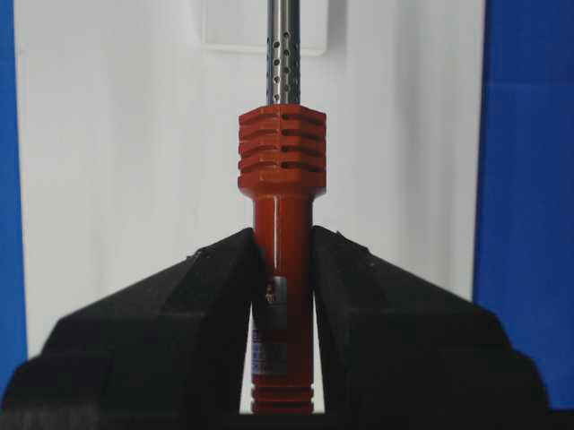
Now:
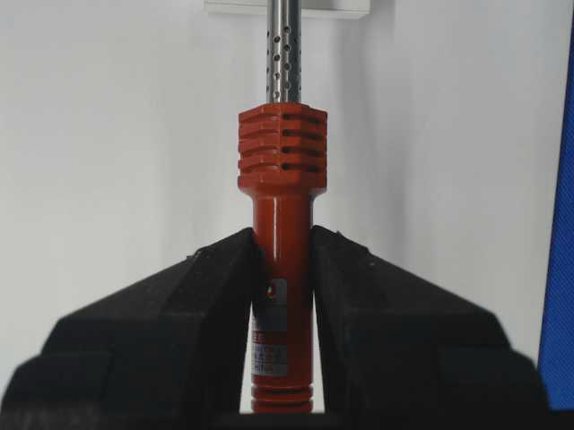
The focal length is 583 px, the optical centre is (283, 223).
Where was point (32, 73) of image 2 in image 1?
[78, 99]
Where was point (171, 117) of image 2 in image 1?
[182, 134]
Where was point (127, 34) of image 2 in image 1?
[151, 71]
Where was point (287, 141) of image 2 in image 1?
moved
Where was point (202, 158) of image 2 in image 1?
[205, 165]
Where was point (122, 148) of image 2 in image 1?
[144, 156]
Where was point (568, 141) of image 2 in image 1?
[486, 157]
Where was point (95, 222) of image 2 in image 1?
[121, 214]
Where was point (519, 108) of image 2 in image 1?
[447, 131]
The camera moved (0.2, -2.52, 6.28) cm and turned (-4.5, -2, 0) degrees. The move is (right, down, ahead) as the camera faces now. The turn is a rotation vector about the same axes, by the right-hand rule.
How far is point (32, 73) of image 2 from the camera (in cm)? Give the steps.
Same point in image 1: (78, 99)
Lens distortion: small
Without the rotation = (78, 99) rotated by (4.5, 2, 0) degrees = (97, 52)
Shift in x = 97 - 32 = 65 px
Pixels from centre = 97 - 283 = -186 px
Depth = (focal length * move right - pixels from centre * move ahead) / shift = (583 * 0.2 - (-186) * 6.28) / 65 = (116.6 - (-1168.08)) / 65 = 1284.68 / 65 = 19.8 cm
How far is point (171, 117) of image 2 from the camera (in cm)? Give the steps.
Same point in image 1: (182, 134)
Lens distortion: small
Without the rotation = (182, 134) rotated by (4.5, 2, 0) degrees = (201, 87)
Shift in x = 201 - 171 = 30 px
Pixels from centre = 201 - 283 = -82 px
Depth = (focal length * move right - pixels from centre * move ahead) / shift = (583 * 0.2 - (-82) * 6.28) / 30 = (116.6 - (-514.96)) / 30 = 631.56 / 30 = 21.1 cm
